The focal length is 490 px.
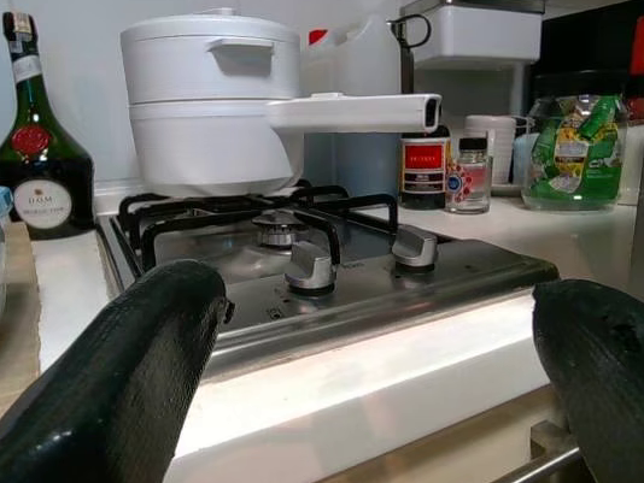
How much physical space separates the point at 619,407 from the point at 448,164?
1.901 feet

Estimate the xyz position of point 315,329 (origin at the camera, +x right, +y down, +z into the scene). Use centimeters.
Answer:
(-0.3, 4.7, 25.8)

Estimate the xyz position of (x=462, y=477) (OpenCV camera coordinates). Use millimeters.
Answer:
(80, 134, 270)

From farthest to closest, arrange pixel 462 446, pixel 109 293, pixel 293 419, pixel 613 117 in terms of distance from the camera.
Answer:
pixel 613 117 → pixel 109 293 → pixel 462 446 → pixel 293 419

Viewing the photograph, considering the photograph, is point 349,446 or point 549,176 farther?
point 549,176

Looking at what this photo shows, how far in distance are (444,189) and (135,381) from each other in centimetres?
59.7

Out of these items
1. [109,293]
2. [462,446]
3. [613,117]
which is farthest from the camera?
[613,117]

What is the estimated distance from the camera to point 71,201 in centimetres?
55.7

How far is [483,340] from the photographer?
0.26 metres

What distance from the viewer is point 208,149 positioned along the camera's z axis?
0.48m

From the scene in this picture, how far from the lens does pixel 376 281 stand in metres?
0.31

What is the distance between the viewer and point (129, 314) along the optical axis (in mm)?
72

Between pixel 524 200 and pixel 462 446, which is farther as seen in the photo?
pixel 524 200

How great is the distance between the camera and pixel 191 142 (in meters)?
0.48

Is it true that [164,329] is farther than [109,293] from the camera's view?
No

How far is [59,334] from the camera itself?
289 mm

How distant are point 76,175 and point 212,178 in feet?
0.61

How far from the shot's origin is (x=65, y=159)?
0.55 meters

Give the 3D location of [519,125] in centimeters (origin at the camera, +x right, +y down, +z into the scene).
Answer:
(31.3, -18.4, 76.1)

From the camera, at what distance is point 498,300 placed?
31.0cm

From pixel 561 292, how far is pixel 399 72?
0.59 metres

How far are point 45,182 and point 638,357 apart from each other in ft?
1.93

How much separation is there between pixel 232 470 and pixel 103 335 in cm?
14.3
